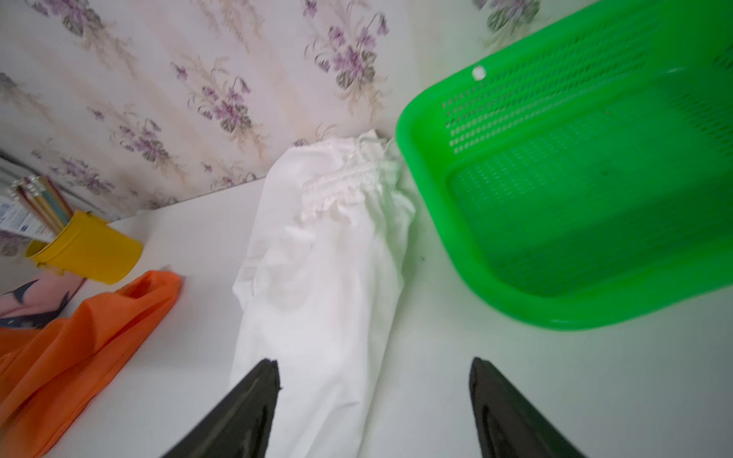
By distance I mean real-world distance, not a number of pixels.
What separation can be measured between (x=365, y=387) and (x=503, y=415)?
0.202m

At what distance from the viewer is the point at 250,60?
1.248 ft

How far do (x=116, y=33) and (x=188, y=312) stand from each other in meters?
0.389

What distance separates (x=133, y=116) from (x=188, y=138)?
0.295 ft

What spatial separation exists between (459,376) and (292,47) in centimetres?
43.3

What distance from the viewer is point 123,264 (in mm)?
491

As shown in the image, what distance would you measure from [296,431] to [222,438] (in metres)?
0.232

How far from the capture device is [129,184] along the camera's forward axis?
57.4 cm

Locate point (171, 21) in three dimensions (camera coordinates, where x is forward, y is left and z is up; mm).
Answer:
(351, 268, 263)

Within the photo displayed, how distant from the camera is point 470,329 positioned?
0.806 ft

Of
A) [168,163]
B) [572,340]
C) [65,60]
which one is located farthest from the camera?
[168,163]

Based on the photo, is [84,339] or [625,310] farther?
[84,339]

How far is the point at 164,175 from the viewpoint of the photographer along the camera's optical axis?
0.547 metres

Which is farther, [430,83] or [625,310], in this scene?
[430,83]

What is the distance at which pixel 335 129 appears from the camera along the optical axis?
0.460 metres

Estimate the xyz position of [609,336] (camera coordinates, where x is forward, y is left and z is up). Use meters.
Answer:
(0.209, -0.198, -0.083)

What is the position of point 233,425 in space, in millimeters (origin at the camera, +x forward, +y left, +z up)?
(69, 36, -49)

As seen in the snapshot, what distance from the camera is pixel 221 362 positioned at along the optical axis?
1.041 ft

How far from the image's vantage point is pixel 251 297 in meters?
0.354

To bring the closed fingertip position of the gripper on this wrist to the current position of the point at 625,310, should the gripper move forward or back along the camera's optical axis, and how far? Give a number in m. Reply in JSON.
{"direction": "forward", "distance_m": 0.052}

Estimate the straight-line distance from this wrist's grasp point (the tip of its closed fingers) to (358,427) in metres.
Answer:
0.183

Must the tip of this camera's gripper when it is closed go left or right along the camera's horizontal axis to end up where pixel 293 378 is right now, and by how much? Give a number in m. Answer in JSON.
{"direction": "left", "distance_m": 0.080}

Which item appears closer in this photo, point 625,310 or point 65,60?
point 625,310

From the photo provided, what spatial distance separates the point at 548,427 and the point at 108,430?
49.1 centimetres

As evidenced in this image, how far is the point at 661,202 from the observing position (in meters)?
0.247

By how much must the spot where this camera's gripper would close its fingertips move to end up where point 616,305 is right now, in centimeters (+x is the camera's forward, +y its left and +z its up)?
(5.5, -14.5, 0.8)

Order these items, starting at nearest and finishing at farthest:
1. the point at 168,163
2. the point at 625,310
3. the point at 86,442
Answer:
the point at 625,310, the point at 86,442, the point at 168,163
